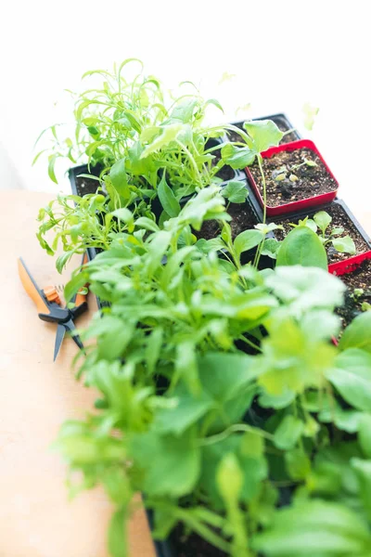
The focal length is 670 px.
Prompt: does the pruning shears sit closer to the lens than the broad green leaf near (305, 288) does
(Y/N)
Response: N

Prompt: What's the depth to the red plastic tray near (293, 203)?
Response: Approx. 0.766 m

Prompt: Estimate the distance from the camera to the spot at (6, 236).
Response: Approx. 0.904 m

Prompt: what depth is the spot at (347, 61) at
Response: Approx. 0.857 m

